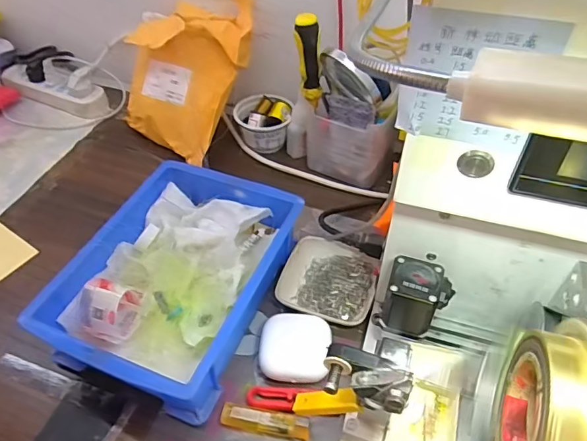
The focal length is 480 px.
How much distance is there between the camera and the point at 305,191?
2.099 ft

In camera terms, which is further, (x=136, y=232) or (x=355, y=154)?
(x=355, y=154)

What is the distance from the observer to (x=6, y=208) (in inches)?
24.42

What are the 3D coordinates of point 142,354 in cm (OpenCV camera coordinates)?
(-14.0, 12.4, 44.2)

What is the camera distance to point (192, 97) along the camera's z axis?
0.646 meters

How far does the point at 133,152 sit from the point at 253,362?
0.382 metres

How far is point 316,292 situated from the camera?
0.500 metres

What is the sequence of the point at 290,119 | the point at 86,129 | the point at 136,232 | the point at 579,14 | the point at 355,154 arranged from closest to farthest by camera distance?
1. the point at 579,14
2. the point at 136,232
3. the point at 355,154
4. the point at 290,119
5. the point at 86,129

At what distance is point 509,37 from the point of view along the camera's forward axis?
0.238 metres

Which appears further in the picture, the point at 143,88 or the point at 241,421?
the point at 143,88

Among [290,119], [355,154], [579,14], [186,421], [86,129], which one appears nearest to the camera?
[579,14]

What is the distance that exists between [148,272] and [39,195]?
0.252 meters

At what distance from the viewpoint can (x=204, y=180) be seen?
1.797ft

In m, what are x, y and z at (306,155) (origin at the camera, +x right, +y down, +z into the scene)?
(0.018, -0.090, 0.660)

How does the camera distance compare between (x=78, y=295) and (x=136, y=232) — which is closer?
(x=78, y=295)

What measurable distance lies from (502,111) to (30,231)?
60.7 cm

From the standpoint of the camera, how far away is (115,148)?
0.691m

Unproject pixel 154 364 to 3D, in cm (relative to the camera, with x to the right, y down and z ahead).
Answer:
(-12.8, 13.3, 43.7)

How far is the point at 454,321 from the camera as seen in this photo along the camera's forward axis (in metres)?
0.469

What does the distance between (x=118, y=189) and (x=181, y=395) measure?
373 mm

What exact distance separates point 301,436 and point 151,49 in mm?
502

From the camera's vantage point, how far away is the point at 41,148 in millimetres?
686

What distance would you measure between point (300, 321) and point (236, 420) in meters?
0.106
